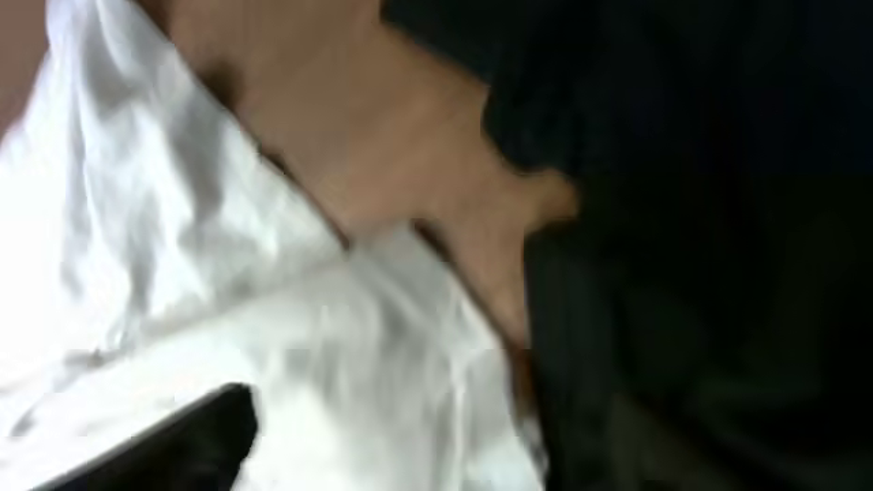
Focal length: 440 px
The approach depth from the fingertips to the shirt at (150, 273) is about 151mm.
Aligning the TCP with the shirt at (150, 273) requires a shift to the left.
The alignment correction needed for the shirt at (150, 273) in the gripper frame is 164mm left and 50mm down.
